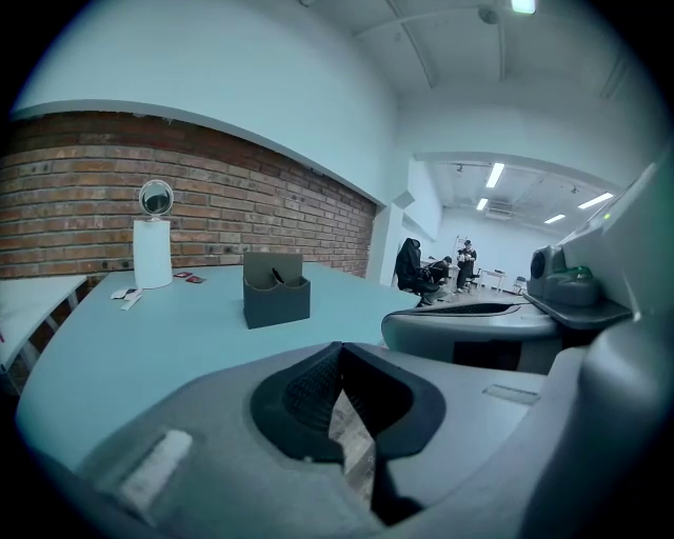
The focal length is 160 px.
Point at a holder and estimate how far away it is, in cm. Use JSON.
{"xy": [276, 292], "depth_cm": 33.8}
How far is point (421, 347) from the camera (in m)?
0.072
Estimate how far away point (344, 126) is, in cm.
94.3
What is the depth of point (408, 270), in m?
2.388
